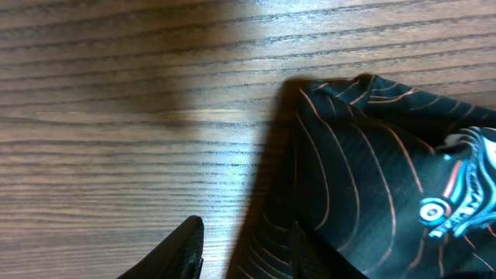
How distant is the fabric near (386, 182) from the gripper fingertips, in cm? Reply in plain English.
The Euclidean distance from the gripper fingertips to the fabric near (386, 182) is 5.3cm.
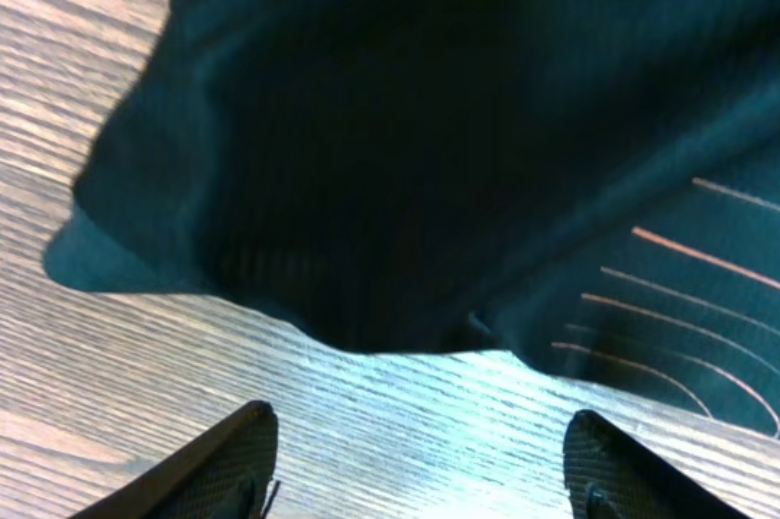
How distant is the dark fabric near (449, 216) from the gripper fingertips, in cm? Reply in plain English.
The Euclidean distance from the gripper fingertips to the dark fabric near (449, 216) is 4.3cm.
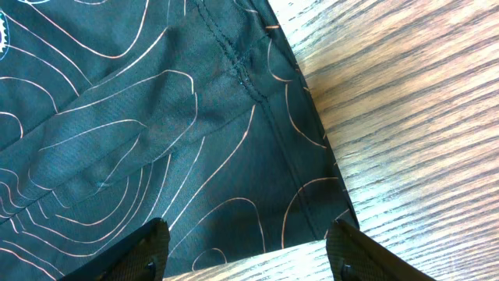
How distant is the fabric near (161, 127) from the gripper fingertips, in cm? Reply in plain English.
The Euclidean distance from the gripper fingertips to the fabric near (161, 127) is 7.0cm.
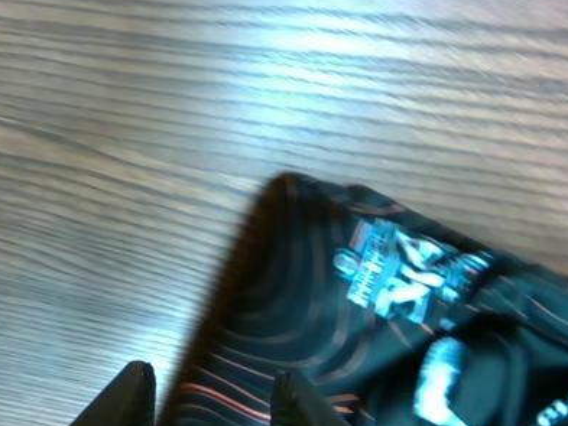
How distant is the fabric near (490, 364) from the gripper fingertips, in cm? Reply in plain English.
The Euclidean distance from the gripper fingertips to the fabric near (490, 364) is 15.8cm.
